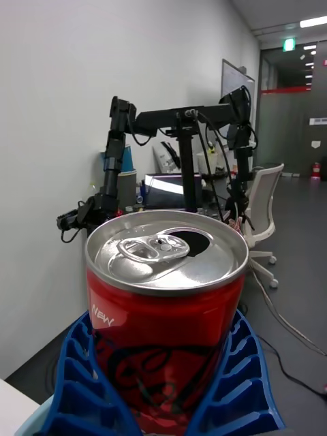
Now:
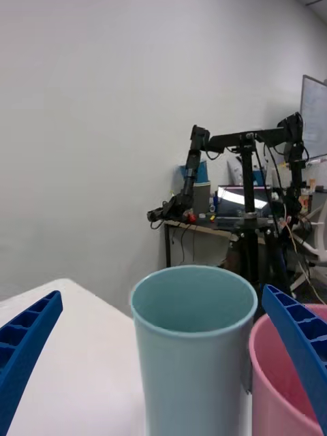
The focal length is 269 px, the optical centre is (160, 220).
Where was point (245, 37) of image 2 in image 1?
[165, 11]
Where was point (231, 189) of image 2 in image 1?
[160, 177]
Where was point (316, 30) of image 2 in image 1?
[230, 18]
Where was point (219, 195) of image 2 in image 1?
[147, 184]
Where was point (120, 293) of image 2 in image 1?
[38, 309]
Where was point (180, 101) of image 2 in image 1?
[96, 76]
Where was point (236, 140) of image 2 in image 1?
[172, 120]
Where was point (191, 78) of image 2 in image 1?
[107, 49]
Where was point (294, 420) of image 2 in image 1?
out of view
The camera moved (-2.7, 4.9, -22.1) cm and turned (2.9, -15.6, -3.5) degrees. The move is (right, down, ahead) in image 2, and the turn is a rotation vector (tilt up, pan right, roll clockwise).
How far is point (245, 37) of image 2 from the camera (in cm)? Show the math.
Same point in image 1: (165, 11)
Lens distortion: too large to triangulate
Depth by eye ≈ 242.8 cm
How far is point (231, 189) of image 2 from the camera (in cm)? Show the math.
Same point in image 1: (160, 177)
Lens distortion: small
With the camera's turn undone = (160, 177) rotated by (-2.9, 15.6, 3.5) degrees = (237, 192)
Shift in x = 237 - 231 = 6 px, too small to triangulate
Depth by eye ≈ 184.1 cm
